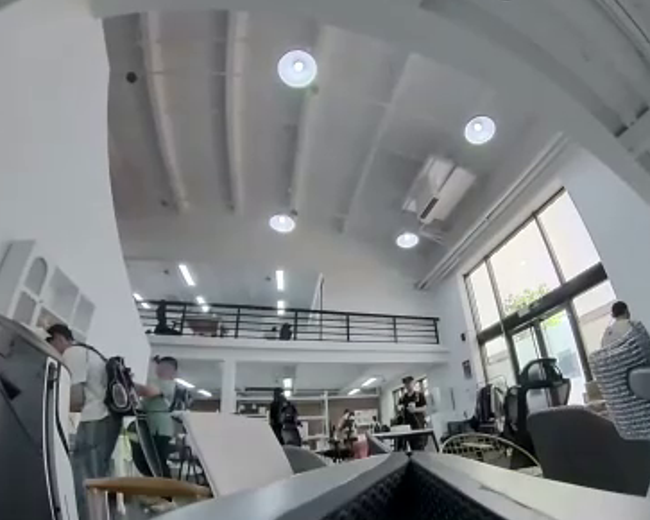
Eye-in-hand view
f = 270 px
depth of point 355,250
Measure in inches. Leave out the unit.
269.3
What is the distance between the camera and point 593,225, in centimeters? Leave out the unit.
269.1
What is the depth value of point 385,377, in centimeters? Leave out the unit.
598.0
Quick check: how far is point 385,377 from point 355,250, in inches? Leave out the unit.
128.3
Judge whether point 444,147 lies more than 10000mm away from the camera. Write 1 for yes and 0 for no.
0
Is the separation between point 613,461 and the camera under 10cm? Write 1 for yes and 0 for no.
0
